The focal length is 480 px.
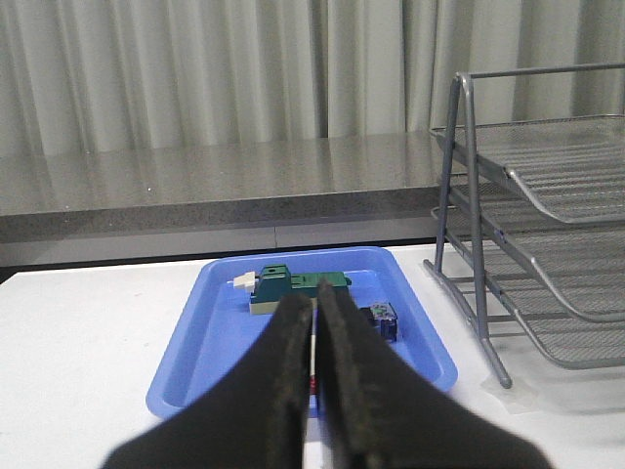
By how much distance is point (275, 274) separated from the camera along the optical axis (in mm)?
582

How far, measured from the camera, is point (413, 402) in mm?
71

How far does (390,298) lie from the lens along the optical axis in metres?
0.586

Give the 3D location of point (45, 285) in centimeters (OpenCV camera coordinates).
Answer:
(-39.6, 10.8, 71.4)

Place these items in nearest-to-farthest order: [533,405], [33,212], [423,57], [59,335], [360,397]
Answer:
1. [360,397]
2. [533,405]
3. [59,335]
4. [33,212]
5. [423,57]

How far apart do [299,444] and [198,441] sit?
0.026 m

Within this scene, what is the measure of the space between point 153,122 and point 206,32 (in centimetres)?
28.2

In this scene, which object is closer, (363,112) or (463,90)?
(463,90)

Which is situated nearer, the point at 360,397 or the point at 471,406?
the point at 360,397

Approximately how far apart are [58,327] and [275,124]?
86.8 centimetres

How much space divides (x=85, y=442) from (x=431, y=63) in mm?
1160

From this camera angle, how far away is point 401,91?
1.291 metres

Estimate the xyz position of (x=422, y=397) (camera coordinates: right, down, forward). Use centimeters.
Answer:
(1.6, 2.8, 7.2)

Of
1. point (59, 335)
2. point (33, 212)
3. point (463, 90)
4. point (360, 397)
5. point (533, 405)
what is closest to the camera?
point (360, 397)

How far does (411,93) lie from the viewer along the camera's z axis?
1304 millimetres

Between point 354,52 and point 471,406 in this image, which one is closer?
point 471,406

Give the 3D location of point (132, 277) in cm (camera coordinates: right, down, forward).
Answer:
(-27.2, 9.7, 72.4)

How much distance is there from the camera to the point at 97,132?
1.323 m

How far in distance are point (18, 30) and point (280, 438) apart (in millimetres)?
1499

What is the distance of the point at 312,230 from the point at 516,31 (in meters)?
0.812

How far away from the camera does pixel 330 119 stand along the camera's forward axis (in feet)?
4.327

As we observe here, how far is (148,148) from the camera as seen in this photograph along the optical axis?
1.356m

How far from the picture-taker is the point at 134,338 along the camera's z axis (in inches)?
21.97
